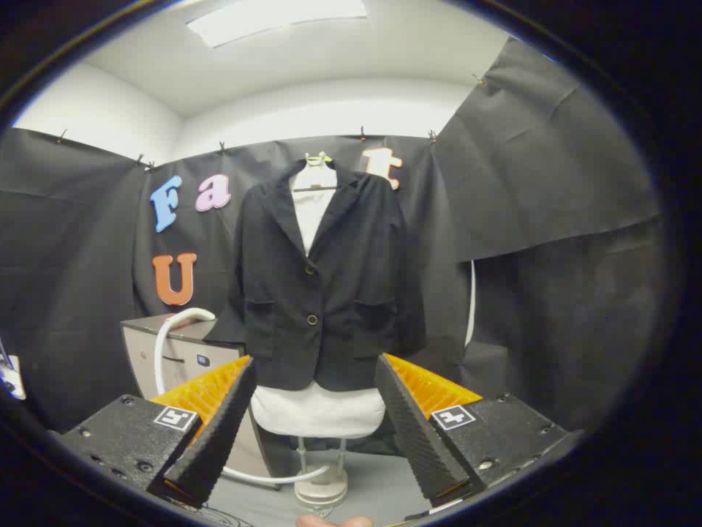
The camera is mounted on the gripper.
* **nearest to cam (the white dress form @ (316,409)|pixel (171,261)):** The white dress form @ (316,409).
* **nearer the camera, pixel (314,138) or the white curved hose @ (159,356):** The white curved hose @ (159,356).
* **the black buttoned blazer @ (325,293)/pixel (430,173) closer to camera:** The black buttoned blazer @ (325,293).
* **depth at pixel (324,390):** 48 cm.
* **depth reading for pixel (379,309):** 53 cm.
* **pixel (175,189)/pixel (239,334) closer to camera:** Pixel (239,334).
